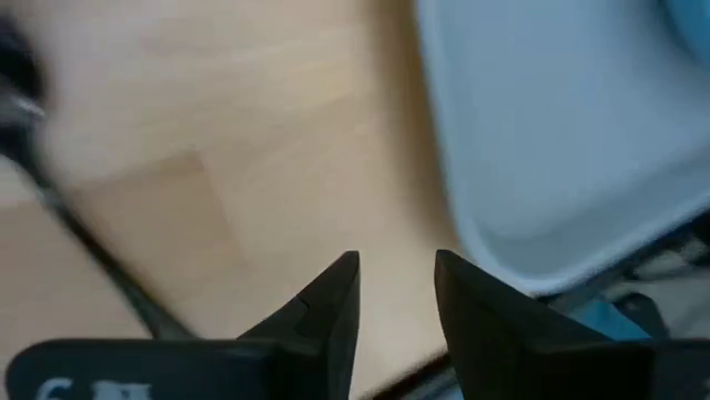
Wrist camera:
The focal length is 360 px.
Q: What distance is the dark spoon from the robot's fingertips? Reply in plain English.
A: Around 12.6 centimeters to the dark spoon.
